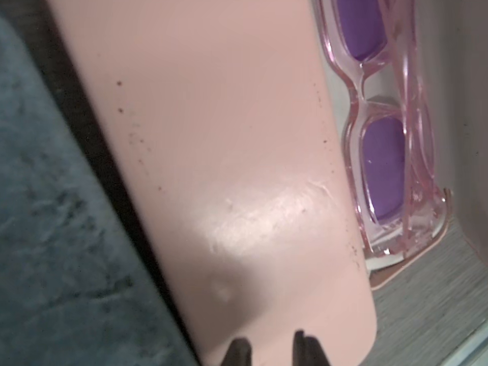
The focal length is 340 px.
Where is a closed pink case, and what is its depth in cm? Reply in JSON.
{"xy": [193, 109], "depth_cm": 8.7}
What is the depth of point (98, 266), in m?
0.078
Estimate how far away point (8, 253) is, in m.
0.070
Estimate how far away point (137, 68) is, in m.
0.080
